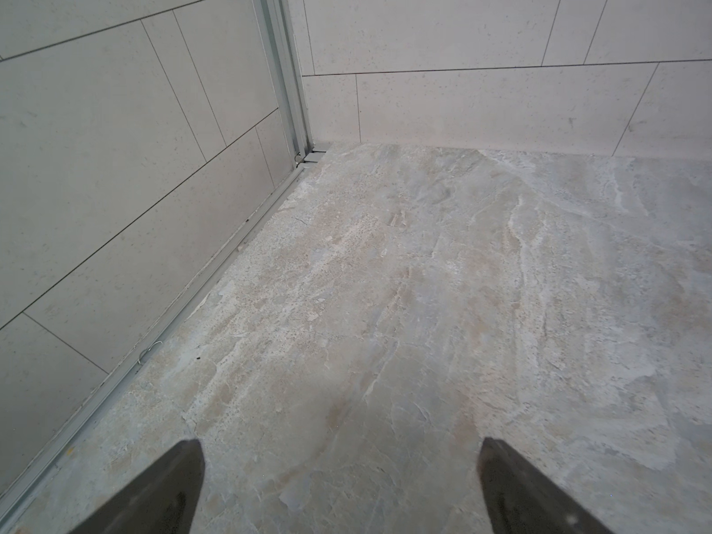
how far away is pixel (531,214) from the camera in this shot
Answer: Pixel (531,214) sits about 27.6cm away.
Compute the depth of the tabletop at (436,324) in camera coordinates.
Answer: 20.9cm.
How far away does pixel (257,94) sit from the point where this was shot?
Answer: The depth is 36.4cm.
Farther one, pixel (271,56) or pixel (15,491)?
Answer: Probably pixel (271,56).
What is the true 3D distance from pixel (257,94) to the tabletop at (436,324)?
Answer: Looks like 33.1cm.
